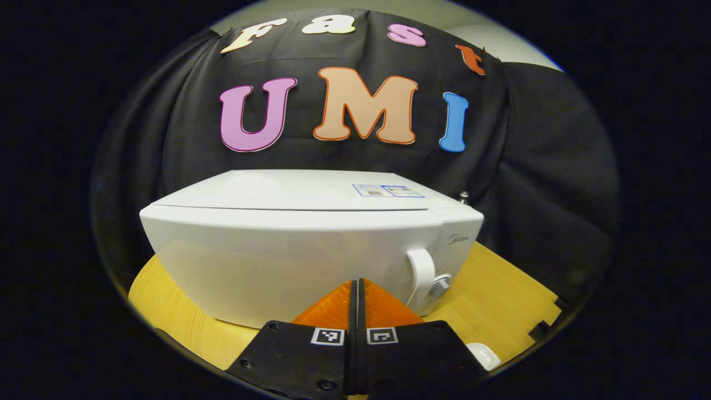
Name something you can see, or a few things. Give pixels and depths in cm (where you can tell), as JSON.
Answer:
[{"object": "closed microwave oven", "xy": [311, 244], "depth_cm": 13.1}, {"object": "wooden table", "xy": [500, 300]}]

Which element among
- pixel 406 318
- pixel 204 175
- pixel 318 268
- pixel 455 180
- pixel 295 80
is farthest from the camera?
pixel 455 180

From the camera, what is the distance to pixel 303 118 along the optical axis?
489mm

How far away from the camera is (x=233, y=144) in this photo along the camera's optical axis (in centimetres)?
48.0

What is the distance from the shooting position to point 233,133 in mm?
465

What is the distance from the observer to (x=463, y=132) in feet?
1.967

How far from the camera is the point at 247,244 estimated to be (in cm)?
12.0

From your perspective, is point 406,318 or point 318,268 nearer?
point 406,318

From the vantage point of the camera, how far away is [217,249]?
0.116 metres

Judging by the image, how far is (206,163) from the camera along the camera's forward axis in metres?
0.477

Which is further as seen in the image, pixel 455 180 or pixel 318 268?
pixel 455 180

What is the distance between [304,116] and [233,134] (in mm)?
266

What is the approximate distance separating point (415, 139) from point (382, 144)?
133mm

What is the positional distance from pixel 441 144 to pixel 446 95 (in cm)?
24.6

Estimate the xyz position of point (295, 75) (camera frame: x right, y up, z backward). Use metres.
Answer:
(-0.203, 0.491, -0.429)

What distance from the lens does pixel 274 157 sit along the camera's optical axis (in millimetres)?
520

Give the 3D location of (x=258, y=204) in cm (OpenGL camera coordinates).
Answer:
(-8.8, -0.1, -14.4)

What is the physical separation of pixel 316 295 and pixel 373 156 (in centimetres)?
51.2
